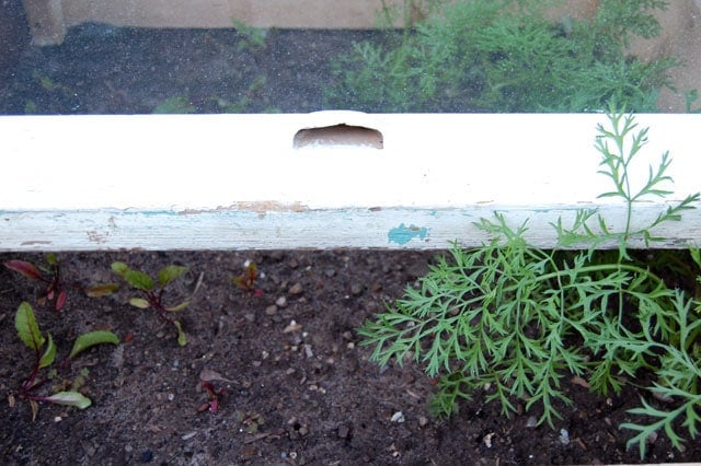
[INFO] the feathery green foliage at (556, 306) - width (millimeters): 183
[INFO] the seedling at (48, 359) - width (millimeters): 65
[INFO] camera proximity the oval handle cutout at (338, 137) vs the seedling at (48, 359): oval handle cutout
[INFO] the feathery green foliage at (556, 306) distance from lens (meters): 0.63
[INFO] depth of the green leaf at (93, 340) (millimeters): 700
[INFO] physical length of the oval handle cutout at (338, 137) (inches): 2
